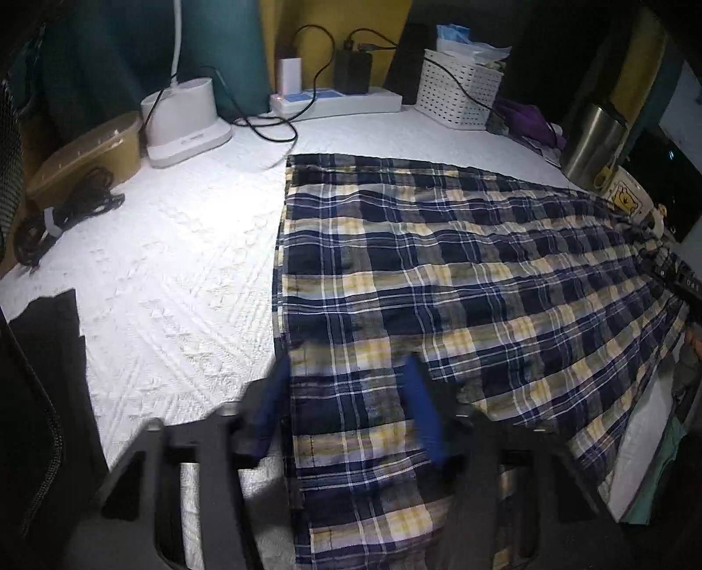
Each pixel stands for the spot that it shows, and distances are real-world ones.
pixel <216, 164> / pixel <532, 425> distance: 329 mm
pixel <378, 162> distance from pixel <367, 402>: 185 mm
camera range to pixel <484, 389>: 126 mm
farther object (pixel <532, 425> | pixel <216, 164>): pixel <216, 164>
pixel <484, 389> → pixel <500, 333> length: 37 mm
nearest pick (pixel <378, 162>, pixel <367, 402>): pixel <367, 402>
